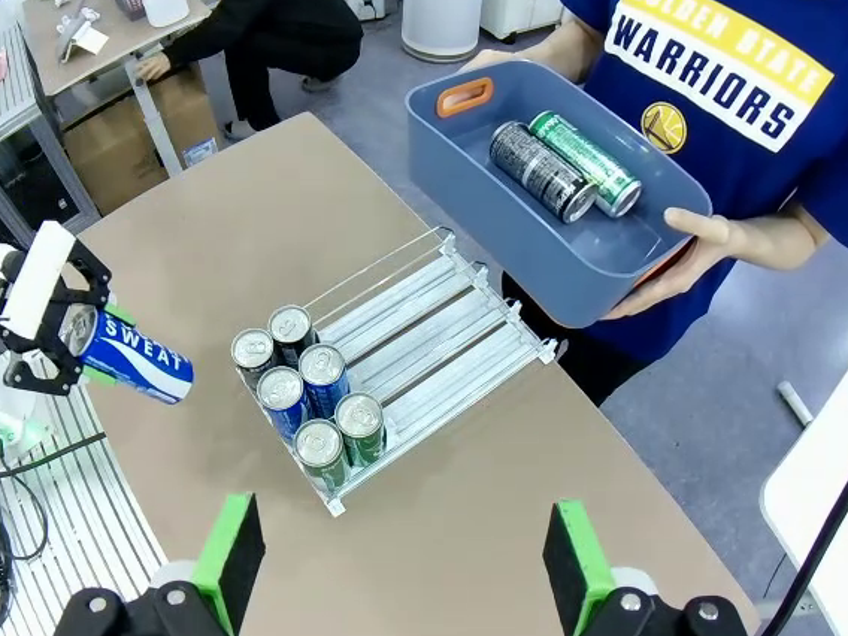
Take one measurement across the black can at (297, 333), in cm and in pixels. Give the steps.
Actual size ≈ 4.8 cm
Edges: (275, 343), (312, 328)
Size in pixels = √((312 - 275)² + (343 - 328)²) = 40 px
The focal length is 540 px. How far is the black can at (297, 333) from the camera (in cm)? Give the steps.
Distance = focal length · actual size / size in pixels = 540 · 4.8 / 40 = 64.8 cm
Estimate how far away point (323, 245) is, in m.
0.84
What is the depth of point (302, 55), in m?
1.63
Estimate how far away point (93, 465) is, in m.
0.81
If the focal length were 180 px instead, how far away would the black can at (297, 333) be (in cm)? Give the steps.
Distance = focal length · actual size / size in pixels = 180 · 4.8 / 40 = 21.6 cm
